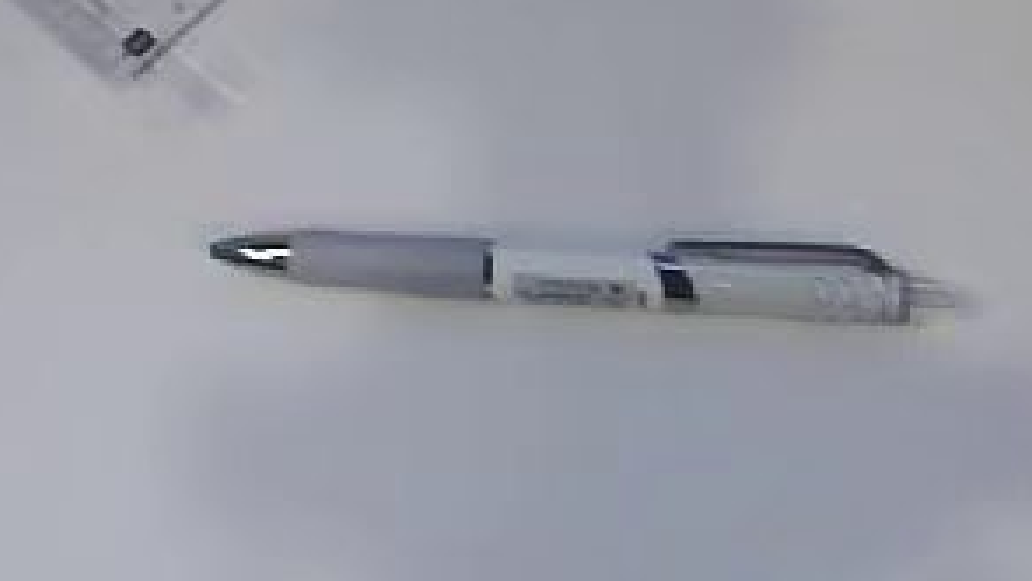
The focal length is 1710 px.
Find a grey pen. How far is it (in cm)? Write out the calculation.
Pixel: (736, 278)
Edge pixels: (215, 245), (945, 290)
Size in the image = sqrt((945 - 215)^2 + (290 - 245)^2) = 731 px
True size ≈ 14.6 cm
Distance from the camera = focal length * true size / size in the image = 1710 * 14.6 / 731 = 34.2 cm
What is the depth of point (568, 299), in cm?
34.2
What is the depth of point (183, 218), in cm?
34.8
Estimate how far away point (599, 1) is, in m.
0.366
